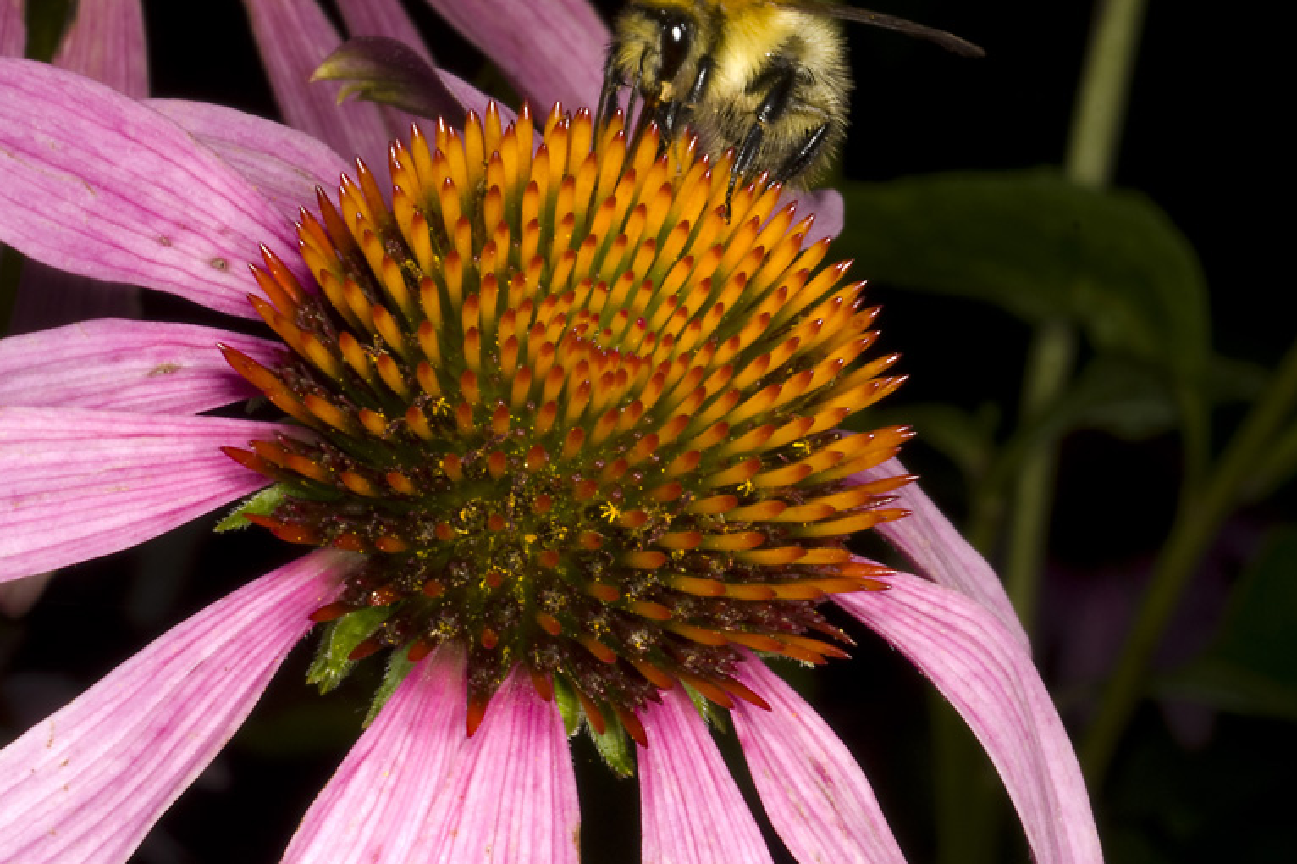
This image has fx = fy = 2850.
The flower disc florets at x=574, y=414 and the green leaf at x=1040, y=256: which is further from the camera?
the green leaf
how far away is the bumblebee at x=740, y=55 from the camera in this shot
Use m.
~0.130 metres
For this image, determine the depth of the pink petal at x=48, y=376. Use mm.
~113 millimetres
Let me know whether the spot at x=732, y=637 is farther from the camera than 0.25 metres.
no
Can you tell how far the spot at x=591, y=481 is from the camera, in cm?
~10.9 centimetres
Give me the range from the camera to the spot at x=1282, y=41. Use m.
~0.188 metres
